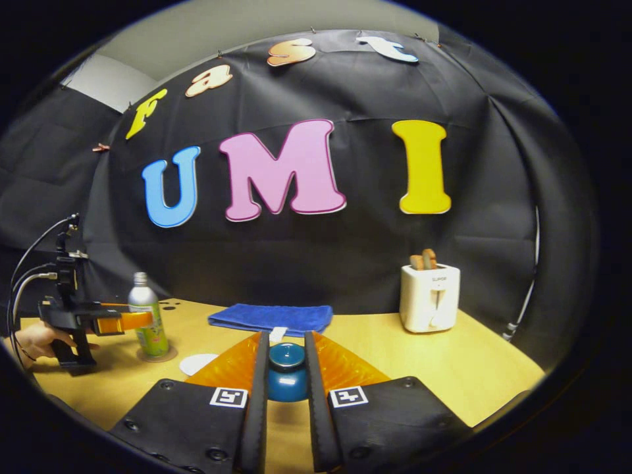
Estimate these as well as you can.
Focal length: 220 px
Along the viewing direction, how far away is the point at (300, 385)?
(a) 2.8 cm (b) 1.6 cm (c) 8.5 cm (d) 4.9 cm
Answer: c
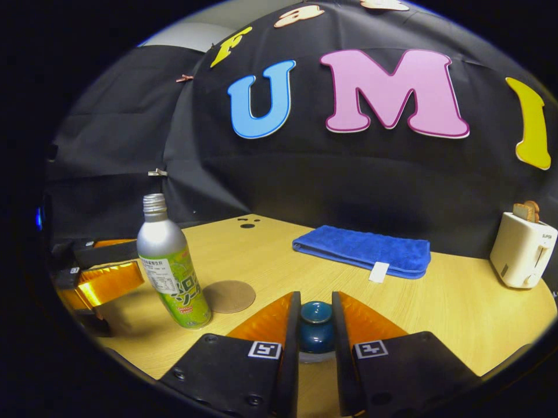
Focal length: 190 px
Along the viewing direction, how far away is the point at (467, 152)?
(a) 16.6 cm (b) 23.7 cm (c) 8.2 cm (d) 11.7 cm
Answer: b
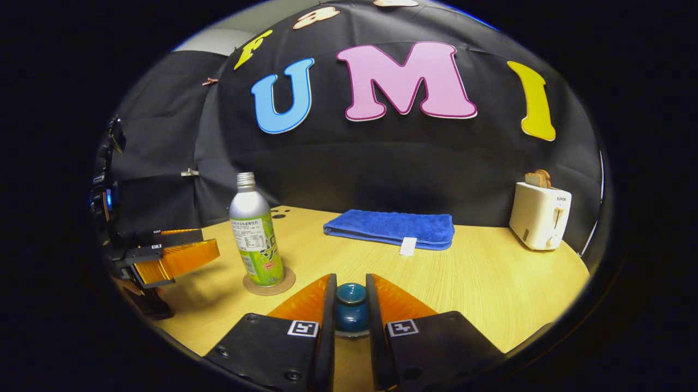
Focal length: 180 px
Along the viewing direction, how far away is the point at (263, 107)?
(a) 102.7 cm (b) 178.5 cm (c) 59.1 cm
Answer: c
